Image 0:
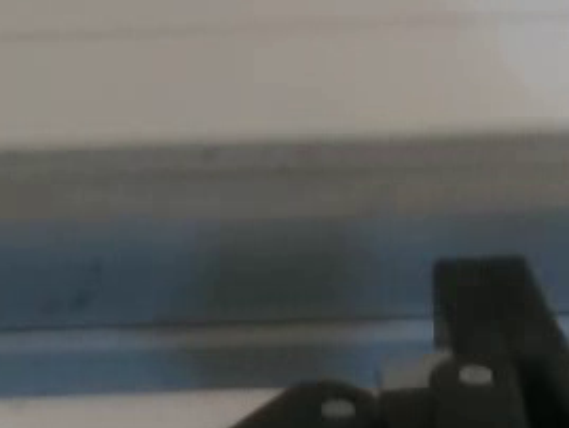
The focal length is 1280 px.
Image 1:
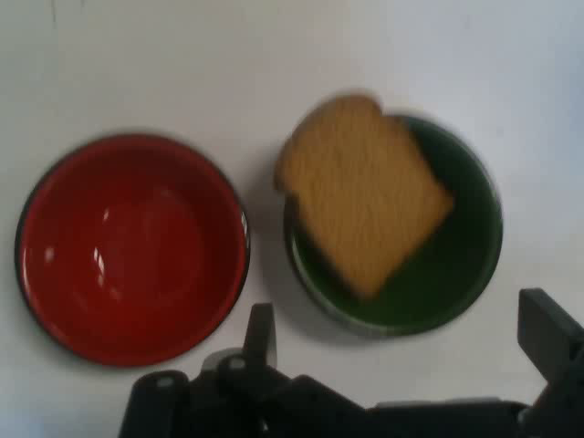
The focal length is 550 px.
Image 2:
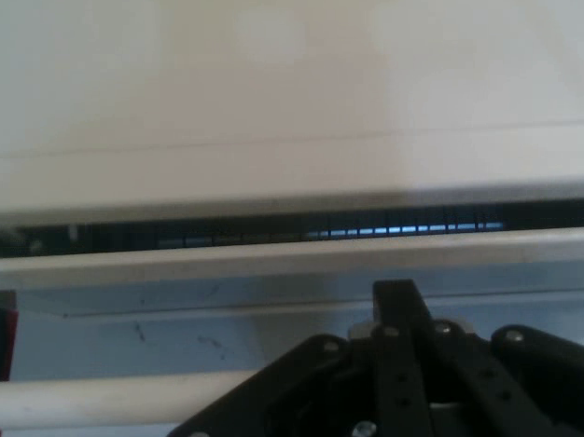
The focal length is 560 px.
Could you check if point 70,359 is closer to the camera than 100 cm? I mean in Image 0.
Yes.
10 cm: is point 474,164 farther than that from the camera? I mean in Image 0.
Yes.
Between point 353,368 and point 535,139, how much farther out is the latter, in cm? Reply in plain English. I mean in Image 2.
Just about 6.1 cm.
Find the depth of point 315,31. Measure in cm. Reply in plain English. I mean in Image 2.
That's 20.6 cm.
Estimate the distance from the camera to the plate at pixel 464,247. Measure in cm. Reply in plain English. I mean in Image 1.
Roughly 39.8 cm from the viewpoint.
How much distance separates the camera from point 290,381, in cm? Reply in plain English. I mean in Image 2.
The depth is 11.9 cm.
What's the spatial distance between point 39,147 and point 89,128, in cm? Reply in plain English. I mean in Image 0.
My estimate is 0.9 cm.
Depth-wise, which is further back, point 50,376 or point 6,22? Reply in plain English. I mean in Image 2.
point 50,376
